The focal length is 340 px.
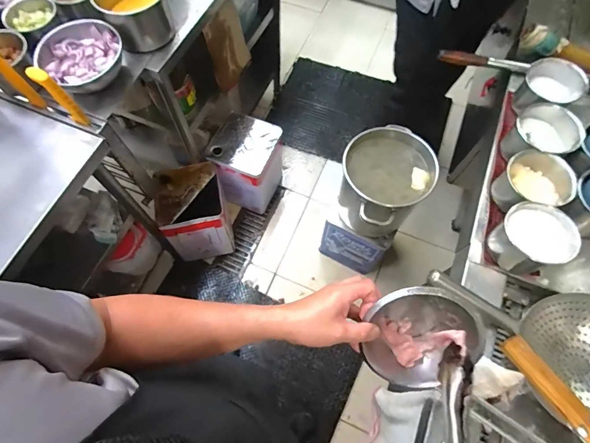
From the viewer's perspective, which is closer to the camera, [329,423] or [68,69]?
[68,69]

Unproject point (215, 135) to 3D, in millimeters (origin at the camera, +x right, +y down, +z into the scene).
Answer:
(-327, -350, 1381)

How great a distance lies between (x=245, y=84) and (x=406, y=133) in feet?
2.626

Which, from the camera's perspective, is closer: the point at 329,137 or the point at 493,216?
the point at 493,216

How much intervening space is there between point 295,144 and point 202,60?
2.733 feet

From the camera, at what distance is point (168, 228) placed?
1.216 meters

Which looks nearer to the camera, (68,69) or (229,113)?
(68,69)

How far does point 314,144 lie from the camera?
72.11 inches

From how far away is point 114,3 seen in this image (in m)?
0.840

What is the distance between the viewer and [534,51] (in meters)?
0.910

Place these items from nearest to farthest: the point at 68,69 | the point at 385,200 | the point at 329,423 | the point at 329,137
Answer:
the point at 68,69 → the point at 385,200 → the point at 329,423 → the point at 329,137

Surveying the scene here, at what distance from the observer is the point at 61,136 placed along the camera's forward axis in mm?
750

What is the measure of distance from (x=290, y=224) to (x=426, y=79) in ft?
2.772

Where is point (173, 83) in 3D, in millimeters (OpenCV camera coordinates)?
(-391, -438, 1072)

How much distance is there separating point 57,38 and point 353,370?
4.758ft

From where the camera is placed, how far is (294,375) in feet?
4.695

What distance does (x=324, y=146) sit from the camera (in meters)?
1.824

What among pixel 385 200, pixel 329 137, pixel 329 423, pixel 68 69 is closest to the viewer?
pixel 68 69

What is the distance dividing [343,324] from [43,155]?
0.790 metres

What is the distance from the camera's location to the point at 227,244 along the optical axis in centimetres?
150.0

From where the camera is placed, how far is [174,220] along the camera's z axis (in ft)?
3.984

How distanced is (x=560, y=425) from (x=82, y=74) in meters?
1.208

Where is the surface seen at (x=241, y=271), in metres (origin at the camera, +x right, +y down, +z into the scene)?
(-0.251, 0.233, 1.574)
